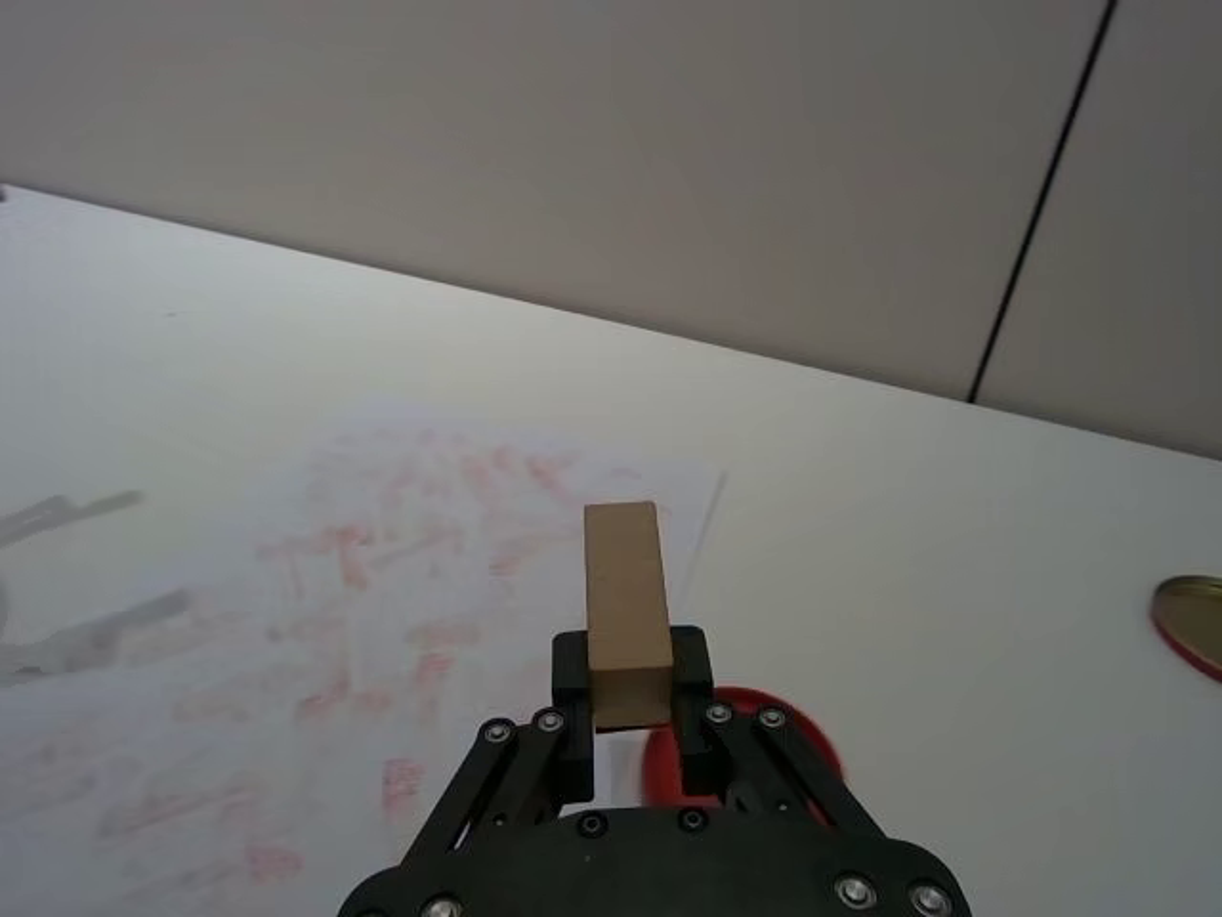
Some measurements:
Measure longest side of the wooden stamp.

5.1 cm

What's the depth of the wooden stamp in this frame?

16.1 cm

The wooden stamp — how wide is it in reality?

1.7 cm

